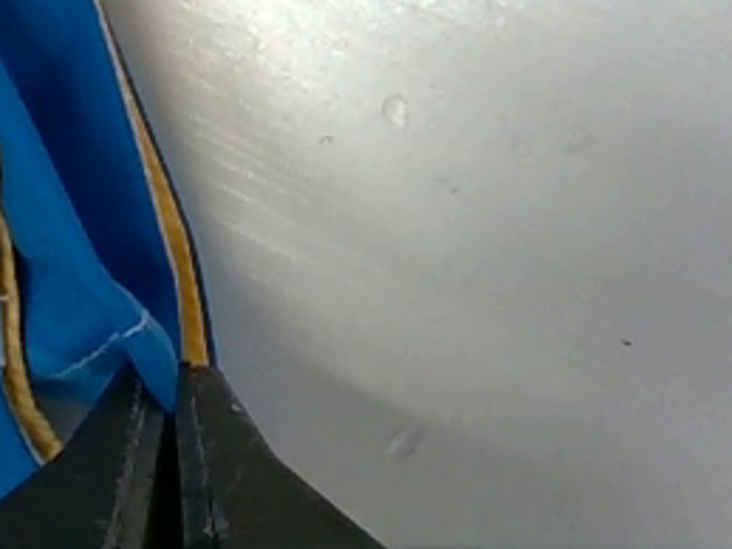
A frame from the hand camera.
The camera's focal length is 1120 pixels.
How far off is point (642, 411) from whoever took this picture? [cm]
16.6 cm

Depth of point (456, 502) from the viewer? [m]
0.171 m

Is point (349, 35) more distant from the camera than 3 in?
Yep

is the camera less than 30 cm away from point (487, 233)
Yep

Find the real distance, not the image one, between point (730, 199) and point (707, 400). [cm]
2.8 cm

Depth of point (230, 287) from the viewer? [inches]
6.6 in

